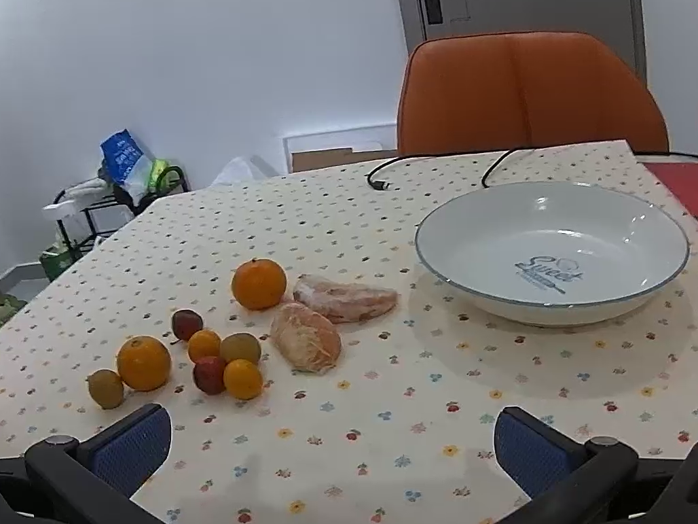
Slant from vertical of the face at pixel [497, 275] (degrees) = 88
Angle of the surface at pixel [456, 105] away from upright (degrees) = 25
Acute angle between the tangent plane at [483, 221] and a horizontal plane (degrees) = 39
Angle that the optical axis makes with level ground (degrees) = 27
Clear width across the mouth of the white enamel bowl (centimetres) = 19
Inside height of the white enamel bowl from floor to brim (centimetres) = 3
